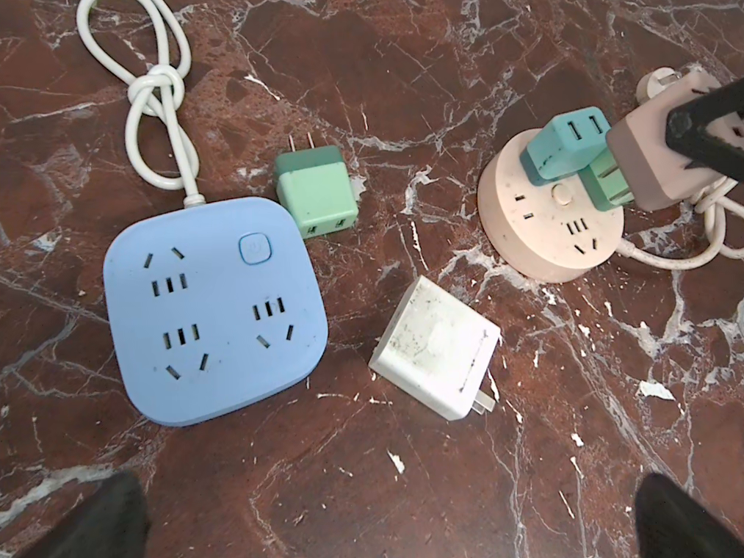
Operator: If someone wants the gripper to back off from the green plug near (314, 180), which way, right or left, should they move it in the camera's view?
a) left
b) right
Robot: b
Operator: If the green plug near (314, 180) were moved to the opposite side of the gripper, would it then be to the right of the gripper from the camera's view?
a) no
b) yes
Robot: b
